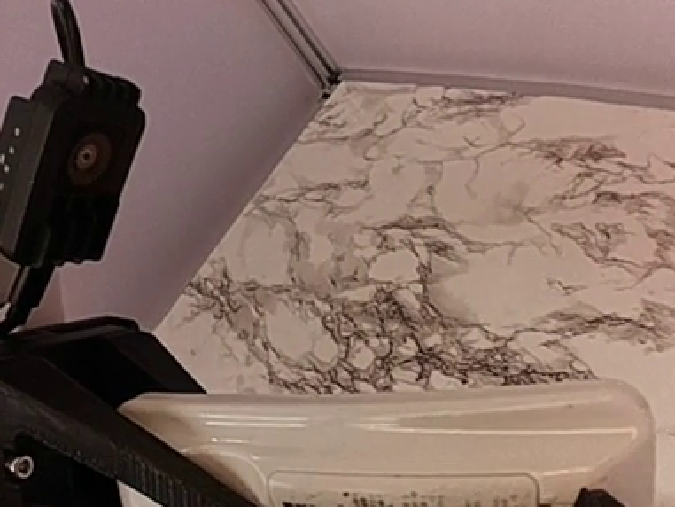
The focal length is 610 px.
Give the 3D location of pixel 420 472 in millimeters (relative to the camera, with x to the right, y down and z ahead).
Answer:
(16, 42, 111)

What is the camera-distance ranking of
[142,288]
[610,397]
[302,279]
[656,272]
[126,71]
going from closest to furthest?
1. [610,397]
2. [656,272]
3. [302,279]
4. [126,71]
5. [142,288]

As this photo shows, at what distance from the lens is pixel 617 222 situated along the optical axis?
0.49 metres

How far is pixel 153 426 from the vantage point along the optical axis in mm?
142

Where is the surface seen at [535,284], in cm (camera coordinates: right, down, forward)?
(16.8, 2.7, 50.1)

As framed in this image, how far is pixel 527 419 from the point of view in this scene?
107 mm

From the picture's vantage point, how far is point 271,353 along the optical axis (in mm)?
609

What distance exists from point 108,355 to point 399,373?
37.6cm

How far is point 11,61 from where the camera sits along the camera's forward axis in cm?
60.1

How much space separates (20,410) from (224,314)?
556 mm

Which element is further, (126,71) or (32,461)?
(126,71)

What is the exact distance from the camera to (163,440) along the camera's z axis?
0.14 metres

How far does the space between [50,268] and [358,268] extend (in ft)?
1.52

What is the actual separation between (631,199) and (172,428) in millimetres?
472

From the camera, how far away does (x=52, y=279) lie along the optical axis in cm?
17.8

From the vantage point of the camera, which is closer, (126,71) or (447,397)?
(447,397)

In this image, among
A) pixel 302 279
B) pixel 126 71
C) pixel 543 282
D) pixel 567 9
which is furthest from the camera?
pixel 126 71

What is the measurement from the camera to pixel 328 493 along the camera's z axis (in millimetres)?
118

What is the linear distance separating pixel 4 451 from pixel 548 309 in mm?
432

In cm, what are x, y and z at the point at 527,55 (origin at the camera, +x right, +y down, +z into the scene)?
(21.5, -22.0, 64.2)

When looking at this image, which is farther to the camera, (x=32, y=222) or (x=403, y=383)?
(x=403, y=383)

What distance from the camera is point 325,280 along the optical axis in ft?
2.07

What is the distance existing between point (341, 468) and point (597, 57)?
58.7cm
